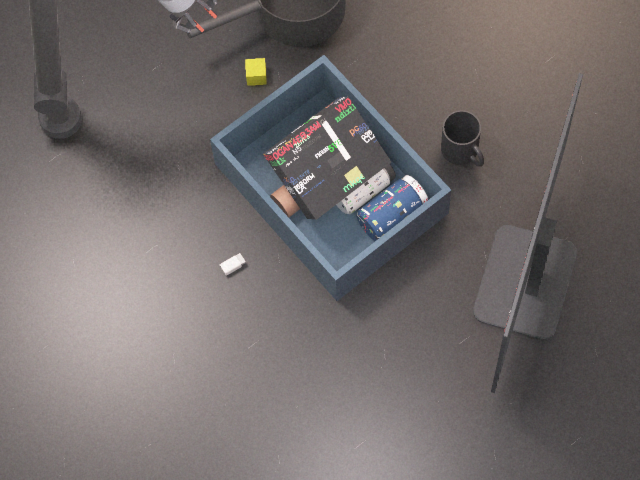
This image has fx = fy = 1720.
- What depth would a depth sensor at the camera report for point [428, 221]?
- 3.49 m
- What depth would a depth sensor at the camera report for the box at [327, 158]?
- 3.42 m
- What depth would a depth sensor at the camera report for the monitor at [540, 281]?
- 3.38 m
